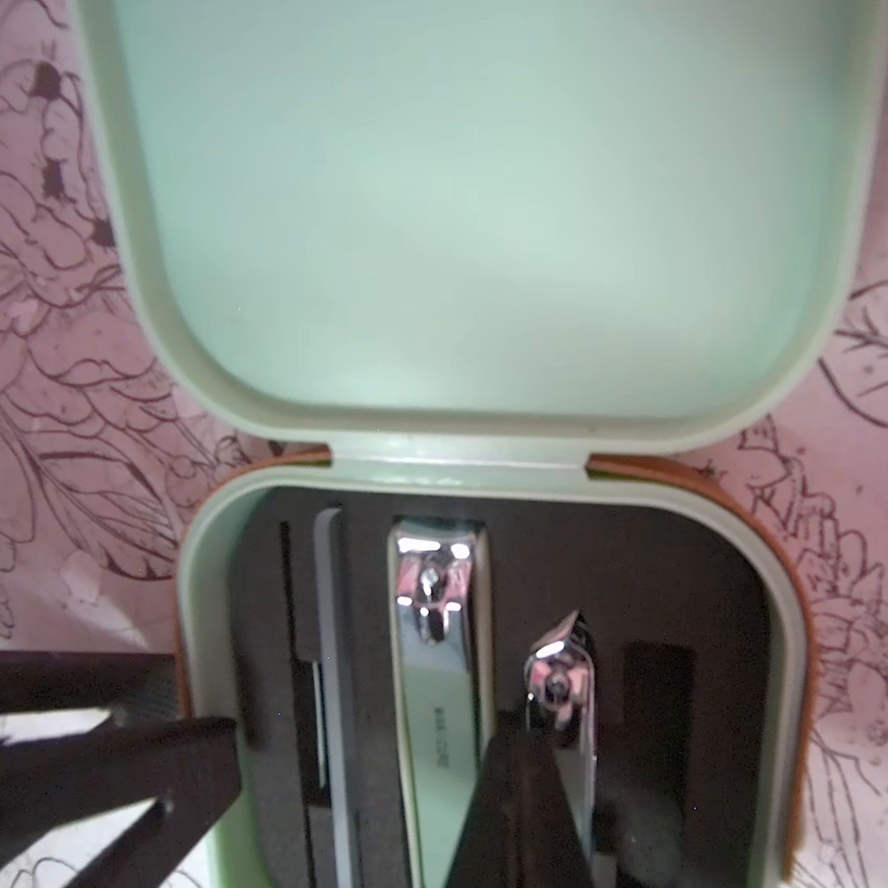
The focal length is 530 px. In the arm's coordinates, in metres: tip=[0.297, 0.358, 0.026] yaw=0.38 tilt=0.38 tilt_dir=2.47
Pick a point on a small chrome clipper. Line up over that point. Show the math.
Small chrome clipper: at (562, 678)
Spot straight below the gripper: (534, 713)
Gap right in the picture ≈ 0.008 m
Gap up in the picture ≈ 0.016 m
Picture right, in the arm's axes = (cos(yaw), sin(yaw)) = (cos(0.38), sin(0.38)) = (0.929, 0.371)
Picture up, in the arm's axes = (-sin(yaw), cos(yaw)) = (-0.371, 0.929)
Move = gap right × picture right + gap up × picture up = 0.008 × (0.929, 0.371) + 0.016 × (-0.371, 0.929) = (0.001, 0.018) m
Goal = tip + move = (0.297, 0.358) + (0.001, 0.018) = (0.298, 0.376) m
Length of the move = √(0.001² + 0.018²) = 0.018 m
Lined up already (within 0.02 m)? 0.018 < 0.02, so yes
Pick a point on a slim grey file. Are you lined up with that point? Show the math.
Slim grey file: at (333, 653)
Spot straight below the gripper: (534, 713)
Gap right in the picture ≈ -0.035 m
Gap up in the picture ≈ 0.016 m
Picture right, in the arm's axes = (cos(yaw), sin(yaw)) = (cos(0.38), sin(0.38)) = (0.929, 0.371)
Picture up, in the arm's axes = (-sin(yaw), cos(yaw)) = (-0.371, 0.929)
Move = gap right × picture right + gap up × picture up = -0.035 × (0.929, 0.371) + 0.016 × (-0.371, 0.929) = (-0.038, 0.002) m
Goal = tip + move = (0.297, 0.358) + (-0.038, 0.002) = (0.259, 0.360) m
Length of the move = √((-0.038)² + 0.002²) = 0.038 m
Lined up (within 0.02 m)? 0.038 ≥ 0.02, so no
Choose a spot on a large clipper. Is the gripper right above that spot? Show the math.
Large clipper: at (440, 653)
Spot straight below the gripper: (534, 713)
Gap right in the picture ≈ -0.014 m
Gap up in the picture ≈ 0.019 m
Picture right, in the arm's axes = (cos(yaw), sin(yaw)) = (cos(0.38), sin(0.38)) = (0.929, 0.371)
Picture up, in the arm's axes = (-sin(yaw), cos(yaw)) = (-0.371, 0.929)
Move = gap right × picture right + gap up × picture up = -0.014 × (0.929, 0.371) + 0.019 × (-0.371, 0.929) = (-0.020, 0.012) m
Goal = tip + move = (0.297, 0.358) + (-0.020, 0.012) = (0.277, 0.370) m
Length of the move = √((-0.020)² + 0.012²) = 0.023 m
Lined up (within 0.02 m)? 0.023 ≥ 0.02, so no
